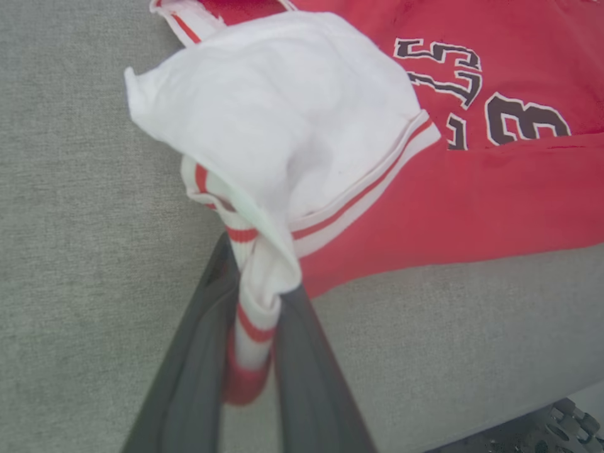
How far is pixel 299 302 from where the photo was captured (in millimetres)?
73

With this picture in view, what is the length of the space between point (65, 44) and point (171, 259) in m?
0.135

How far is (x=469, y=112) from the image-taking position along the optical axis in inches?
8.36

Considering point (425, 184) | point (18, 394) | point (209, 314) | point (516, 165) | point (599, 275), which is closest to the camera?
point (209, 314)

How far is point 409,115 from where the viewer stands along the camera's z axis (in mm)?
140

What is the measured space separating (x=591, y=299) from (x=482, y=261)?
0.105 meters

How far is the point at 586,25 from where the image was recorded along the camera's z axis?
0.859ft

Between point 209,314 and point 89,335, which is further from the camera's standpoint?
point 89,335

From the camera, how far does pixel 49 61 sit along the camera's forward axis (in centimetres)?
14.7

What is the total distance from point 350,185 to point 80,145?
13.7 centimetres

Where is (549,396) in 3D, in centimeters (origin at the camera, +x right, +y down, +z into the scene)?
(16.8, 11.6, 22.7)

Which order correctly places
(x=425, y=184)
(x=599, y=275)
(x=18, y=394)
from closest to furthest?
(x=18, y=394), (x=425, y=184), (x=599, y=275)

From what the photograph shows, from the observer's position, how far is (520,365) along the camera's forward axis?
219mm

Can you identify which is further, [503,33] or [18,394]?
[503,33]

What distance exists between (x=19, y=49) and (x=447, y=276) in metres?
0.282

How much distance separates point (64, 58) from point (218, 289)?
0.563 feet

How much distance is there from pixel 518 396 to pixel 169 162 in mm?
265

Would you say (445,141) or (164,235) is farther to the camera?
(445,141)

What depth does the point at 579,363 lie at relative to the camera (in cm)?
23.8

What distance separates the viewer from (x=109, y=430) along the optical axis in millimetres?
136

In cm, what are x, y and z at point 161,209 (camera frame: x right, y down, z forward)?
(-7.3, -0.9, 15.3)

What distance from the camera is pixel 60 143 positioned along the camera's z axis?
142 mm

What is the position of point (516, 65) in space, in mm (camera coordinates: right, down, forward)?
(156, -118, 235)
